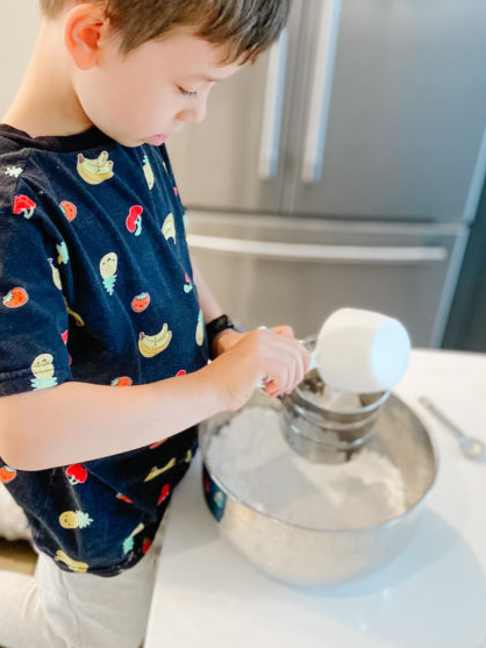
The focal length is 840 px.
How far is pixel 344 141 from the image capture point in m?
1.98

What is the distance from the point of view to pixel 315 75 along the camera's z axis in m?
1.88

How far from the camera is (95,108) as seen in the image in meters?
0.74

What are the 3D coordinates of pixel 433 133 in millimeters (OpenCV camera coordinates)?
(444, -446, 1972)

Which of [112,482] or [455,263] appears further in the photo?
[455,263]

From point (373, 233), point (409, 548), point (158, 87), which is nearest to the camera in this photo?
point (158, 87)

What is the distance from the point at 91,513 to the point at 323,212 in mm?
1329

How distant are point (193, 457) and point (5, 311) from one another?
1.23ft

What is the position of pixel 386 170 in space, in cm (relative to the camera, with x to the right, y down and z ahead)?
(34, -37, 202)

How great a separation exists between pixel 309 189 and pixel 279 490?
1266 mm

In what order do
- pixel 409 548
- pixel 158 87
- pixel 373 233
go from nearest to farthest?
pixel 158 87, pixel 409 548, pixel 373 233

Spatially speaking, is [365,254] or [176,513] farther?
[365,254]

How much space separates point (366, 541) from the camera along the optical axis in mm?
753

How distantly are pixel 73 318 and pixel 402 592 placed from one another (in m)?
0.42

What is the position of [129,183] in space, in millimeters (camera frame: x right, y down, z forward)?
(-112, -138, 820)

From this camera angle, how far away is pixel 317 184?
80.0 inches

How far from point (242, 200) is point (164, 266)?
1.20 meters

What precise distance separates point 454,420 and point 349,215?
1.11 metres

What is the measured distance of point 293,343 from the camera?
80 centimetres

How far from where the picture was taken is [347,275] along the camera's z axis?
2.17 metres

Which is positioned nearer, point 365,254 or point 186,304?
point 186,304

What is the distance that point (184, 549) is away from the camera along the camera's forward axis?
0.85 m

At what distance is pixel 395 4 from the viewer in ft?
5.96
